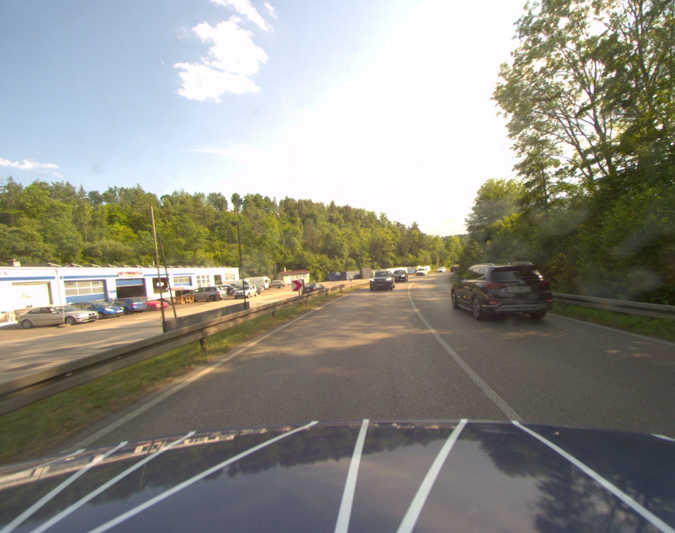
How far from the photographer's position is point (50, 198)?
7480cm

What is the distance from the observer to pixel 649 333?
5577 millimetres

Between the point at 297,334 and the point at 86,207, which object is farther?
the point at 86,207

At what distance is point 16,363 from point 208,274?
36.6 metres

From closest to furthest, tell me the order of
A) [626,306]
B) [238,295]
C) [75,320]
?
[626,306], [75,320], [238,295]

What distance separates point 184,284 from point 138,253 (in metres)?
37.9

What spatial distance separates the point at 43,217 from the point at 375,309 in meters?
91.8

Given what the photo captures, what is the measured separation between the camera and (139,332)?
1614 cm

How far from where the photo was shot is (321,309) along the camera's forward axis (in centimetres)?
1335

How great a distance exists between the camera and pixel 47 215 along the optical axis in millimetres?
73612

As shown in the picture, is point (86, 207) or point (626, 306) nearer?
point (626, 306)

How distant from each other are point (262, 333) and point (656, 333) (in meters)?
9.47

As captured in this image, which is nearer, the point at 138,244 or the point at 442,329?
the point at 442,329

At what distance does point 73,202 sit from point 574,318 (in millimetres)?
101640

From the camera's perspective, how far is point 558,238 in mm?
13820

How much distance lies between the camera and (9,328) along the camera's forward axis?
22.3m

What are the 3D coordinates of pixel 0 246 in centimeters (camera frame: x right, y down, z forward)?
(-5464, -310, 5385)

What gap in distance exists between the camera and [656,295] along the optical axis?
6.85 metres

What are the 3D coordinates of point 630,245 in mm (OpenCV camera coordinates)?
(9124, -640, 8071)

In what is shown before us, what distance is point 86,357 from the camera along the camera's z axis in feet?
35.0

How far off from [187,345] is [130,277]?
32.5m

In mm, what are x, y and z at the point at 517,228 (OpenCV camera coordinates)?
(16965, -3550, 25525)

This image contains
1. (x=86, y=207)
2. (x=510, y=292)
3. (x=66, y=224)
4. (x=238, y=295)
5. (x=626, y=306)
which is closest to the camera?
(x=510, y=292)
